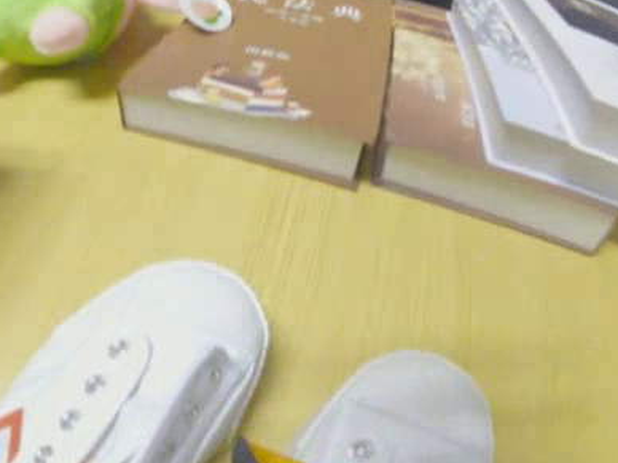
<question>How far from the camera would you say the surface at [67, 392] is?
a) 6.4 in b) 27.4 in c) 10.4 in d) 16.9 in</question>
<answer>a) 6.4 in</answer>
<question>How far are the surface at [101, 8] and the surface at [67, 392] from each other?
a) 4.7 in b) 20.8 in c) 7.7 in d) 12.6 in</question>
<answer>d) 12.6 in</answer>
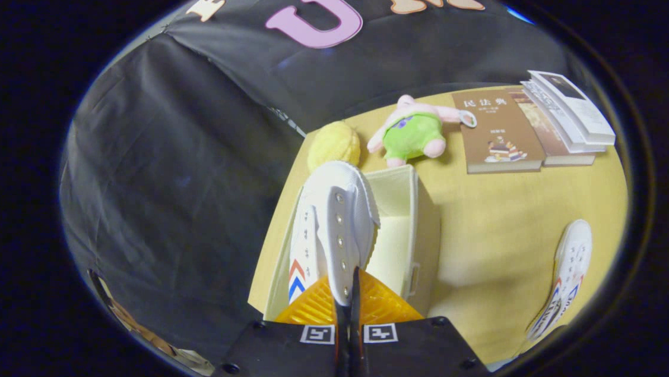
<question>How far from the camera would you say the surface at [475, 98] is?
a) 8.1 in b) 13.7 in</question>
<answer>b) 13.7 in</answer>
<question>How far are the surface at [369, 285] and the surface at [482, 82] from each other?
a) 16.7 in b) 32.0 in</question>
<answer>b) 32.0 in</answer>
